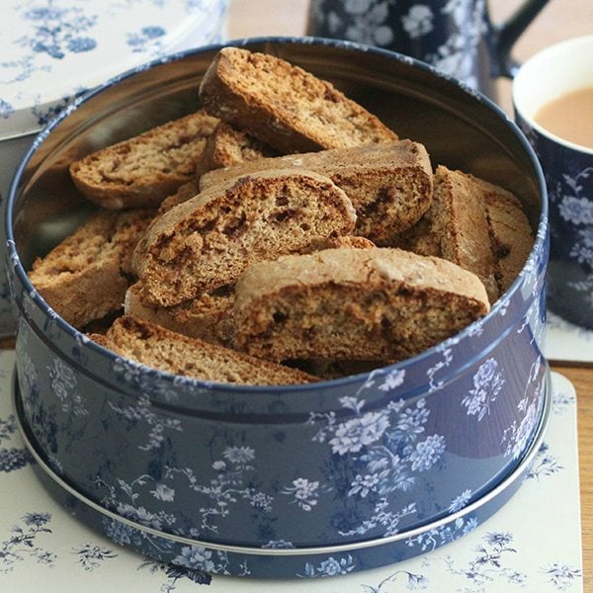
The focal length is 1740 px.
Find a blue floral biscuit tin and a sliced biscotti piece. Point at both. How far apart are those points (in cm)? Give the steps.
Blue floral biscuit tin: pixel (284, 437), depth ≈ 59.8 cm
Sliced biscotti piece: pixel (354, 304), depth ≈ 60.9 cm
Offset in the image plane ≈ 5.2 cm
Depth offset = 60.9 - 59.8 = 1.1 cm
Total distance = sqrt(offset in the image plane^2 + depth offset^2) = sqrt(5.2^2 + 1.1^2) = 5.3 cm
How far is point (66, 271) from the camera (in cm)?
71.6
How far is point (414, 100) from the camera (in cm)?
73.6
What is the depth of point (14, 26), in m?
0.770
